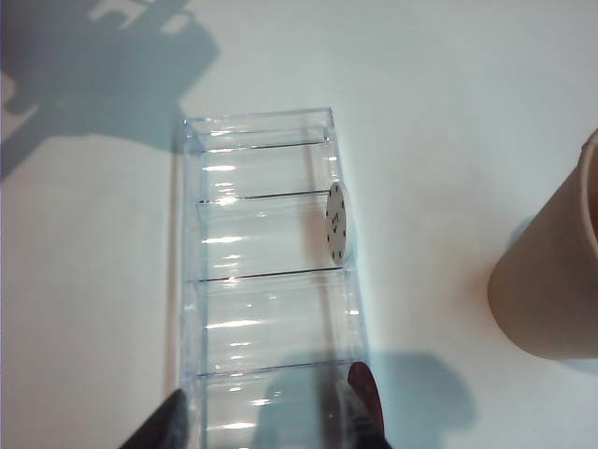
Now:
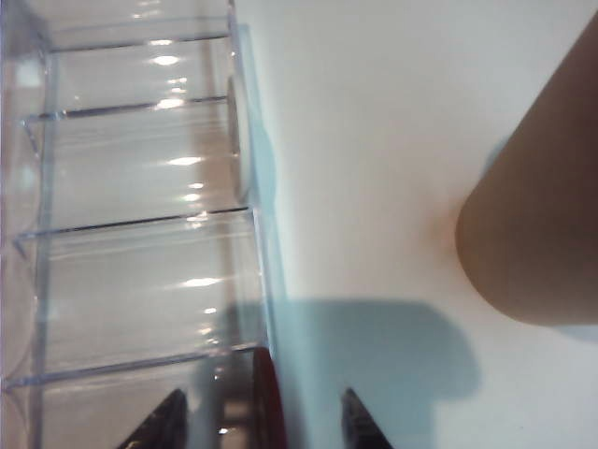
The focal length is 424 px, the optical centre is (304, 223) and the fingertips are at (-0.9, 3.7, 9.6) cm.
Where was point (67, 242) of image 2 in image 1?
[219, 286]
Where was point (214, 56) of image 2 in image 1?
[313, 157]
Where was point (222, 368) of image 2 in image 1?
[323, 375]
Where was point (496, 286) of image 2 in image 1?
[516, 330]
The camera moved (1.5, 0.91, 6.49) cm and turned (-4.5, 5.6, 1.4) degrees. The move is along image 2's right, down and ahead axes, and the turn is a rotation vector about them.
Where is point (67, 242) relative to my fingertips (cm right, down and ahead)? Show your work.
Match in image 1: (219, 286)
Lens distortion: small
Without the rotation = (219, 286) rotated by (4.5, -5.6, -1.4) degrees = (177, 256)
Parallax in x = 177 - 67 = 110 px
Pixels from centre = 177 - 304 = -127 px
Depth = (focal length × move right - pixels from centre × move ahead) / parallax = (424 × 1.5 - (-127) × 6.49) / 110 = (636 - (-824.23)) / 110 = 1460.23 / 110 = 13.3 cm
Right of the camera = (x - centre x) × depth / focal length = (67 - 304) × 13.3 / 424 = -7.4 cm
Down from the camera = (y - centre y) × depth / focal length = (242 - 223) × 13.3 / 424 = 0.6 cm
Offset = (right, down, depth) - fingertips = (-7.4, 0.6, 13.3) - (-0.9, 3.7, 9.6) = (-6.5, -3.1, 3.7) cm
Between the fingers? no
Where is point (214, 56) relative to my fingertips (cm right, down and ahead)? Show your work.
Match in image 1: (313, 157)
Lens distortion: small
Without the rotation = (313, 157) rotated by (4.5, -5.6, -1.4) degrees = (269, 122)
Parallax in y = 122 - 56 = 66 px
Pixels from centre = 122 - 223 = -101 px
Depth = (focal length × move down - pixels from centre × move ahead) / parallax = (424 × 0.91 - (-101) × 6.49) / 66 = (385.84 - (-655.49)) / 66 = 1041.33 / 66 = 15.8 cm
Right of the camera = (x - centre x) × depth / focal length = (214 - 304) × 15.8 / 424 = -3.4 cm
Down from the camera = (y - centre y) × depth / focal length = (56 - 223) × 15.8 / 424 = -6.2 cm
Offset = (right, down, depth) - fingertips = (-3.4, -6.2, 15.8) - (-0.9, 3.7, 9.6) = (-2.5, -9.9, 6.2) cm
Between the fingers? no
